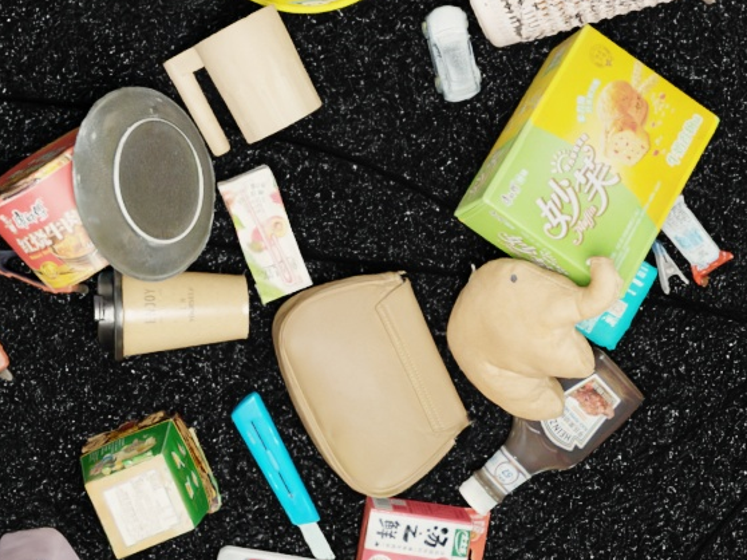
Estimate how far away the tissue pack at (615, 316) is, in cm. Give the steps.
Endpoints: (584, 337), (655, 267)
Actual size ≈ 9.6 cm
Apparent size = √((655 - 584)² + (337 - 267)²) = 100 px
Focal length ≈ 1230 px
Depth = focal length · actual size / apparent size = 1230 · 9.6 / 100 = 118.1 cm
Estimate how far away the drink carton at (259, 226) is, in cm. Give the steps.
Endpoints: (243, 173), (289, 294)
Actual size ≈ 12.4 cm
Apparent size = √((289 - 243)² + (294 - 173)²) = 129 px
Depth = focal length · actual size / apparent size = 1230 · 12.4 / 129 = 118.2 cm
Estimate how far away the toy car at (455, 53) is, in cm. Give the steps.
Endpoints: (442, 5), (463, 101)
Actual size ≈ 9.3 cm
Apparent size = √((463 - 442)² + (101 - 5)²) = 98 px
Depth = focal length · actual size / apparent size = 1230 · 9.3 / 98 = 116.7 cm
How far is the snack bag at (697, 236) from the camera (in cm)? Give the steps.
Endpoints: (676, 199), (729, 261)
Actual size ≈ 7.9 cm
Apparent size = √((729 - 676)² + (261 - 199)²) = 82 px
Depth = focal length · actual size / apparent size = 1230 · 7.9 / 82 = 118.5 cm
